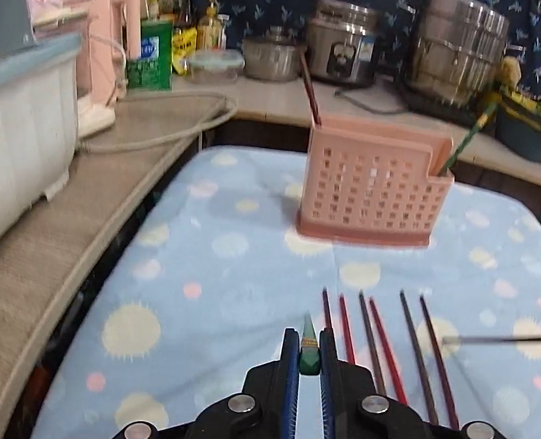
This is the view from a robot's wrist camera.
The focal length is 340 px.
Figure out whether the spot at (463, 77) or the spot at (384, 79) is nearer the camera. Format: JSON
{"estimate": "spot at (463, 77)"}
Say which is more distant from the camera: the spot at (499, 146) or the spot at (353, 208). Format: JSON
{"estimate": "spot at (499, 146)"}
Estimate depth: the spot at (357, 336). Give it in cm. Format: JSON
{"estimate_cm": 31.2}
please estimate depth for the spot at (116, 180)
Give it in cm. Format: JSON
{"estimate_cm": 39.9}
is the spot at (134, 166) further away than 110 cm from cam
Format: JSON
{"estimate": false}
How far is the spot at (353, 208) located from the spot at (357, 336) in cm? Format: JSON
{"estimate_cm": 15.8}
In the actual world, the spot at (116, 180) is how far from the spot at (384, 79) in cm? Format: JSON
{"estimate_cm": 107.4}
